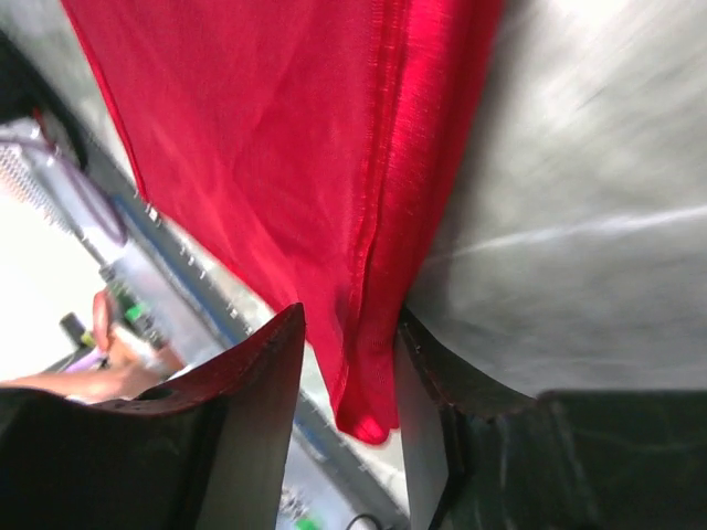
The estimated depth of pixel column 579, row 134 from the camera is 7.5 centimetres.
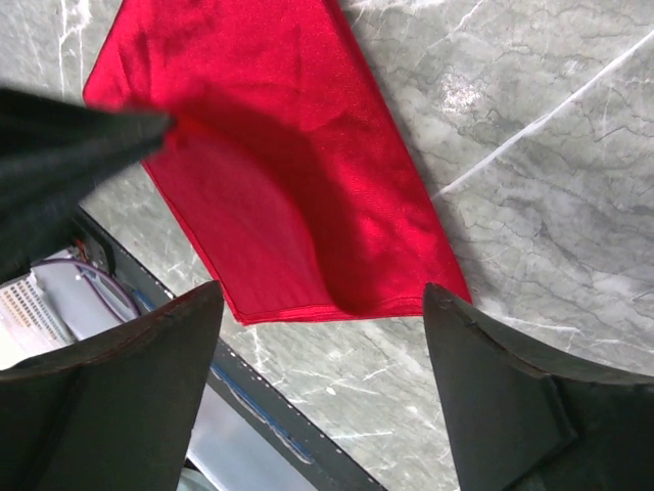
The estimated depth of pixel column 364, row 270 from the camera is 23.2 centimetres.
